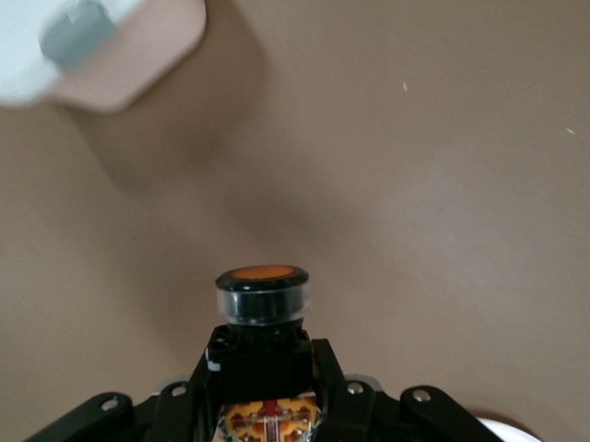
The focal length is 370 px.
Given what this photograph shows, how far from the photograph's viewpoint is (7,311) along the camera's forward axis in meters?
0.52

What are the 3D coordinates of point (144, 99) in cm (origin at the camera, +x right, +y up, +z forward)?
(-18.9, 15.3, 46.3)

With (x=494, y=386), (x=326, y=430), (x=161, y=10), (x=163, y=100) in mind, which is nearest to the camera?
(x=326, y=430)

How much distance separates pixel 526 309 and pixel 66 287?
556mm

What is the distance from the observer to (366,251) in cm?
40.9

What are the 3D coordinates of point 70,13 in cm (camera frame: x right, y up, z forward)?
(-18.2, 16.8, 29.8)

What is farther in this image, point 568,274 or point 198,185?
point 198,185

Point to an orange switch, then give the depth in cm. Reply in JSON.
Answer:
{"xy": [264, 290], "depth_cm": 11.9}

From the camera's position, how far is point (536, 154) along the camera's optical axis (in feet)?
1.21

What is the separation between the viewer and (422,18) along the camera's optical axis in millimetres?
389

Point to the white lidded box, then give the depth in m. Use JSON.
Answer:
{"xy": [77, 38], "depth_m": 0.306}

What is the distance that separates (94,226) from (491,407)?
51.4 centimetres

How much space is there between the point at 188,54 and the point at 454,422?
46.7 centimetres

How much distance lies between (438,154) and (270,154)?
18.5cm

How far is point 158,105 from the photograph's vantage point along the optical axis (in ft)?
1.50

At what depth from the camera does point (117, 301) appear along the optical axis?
0.48 meters

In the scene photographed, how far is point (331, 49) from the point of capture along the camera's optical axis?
1.349ft

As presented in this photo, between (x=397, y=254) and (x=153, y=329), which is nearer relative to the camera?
(x=397, y=254)

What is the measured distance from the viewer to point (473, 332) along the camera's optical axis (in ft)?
1.27
